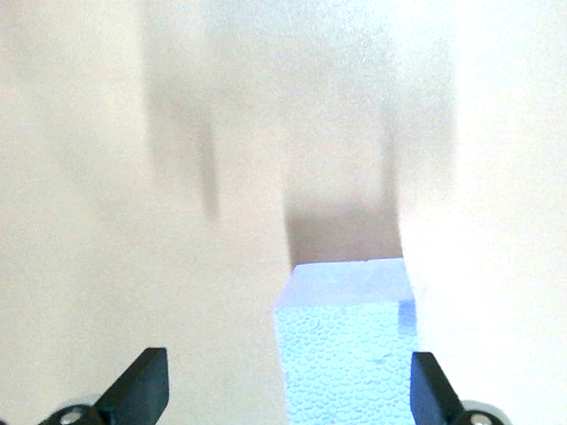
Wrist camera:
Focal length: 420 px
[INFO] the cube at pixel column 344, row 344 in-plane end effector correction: Right 0.022 m / up 0.008 m.
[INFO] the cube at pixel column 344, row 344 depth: 0.172 m.
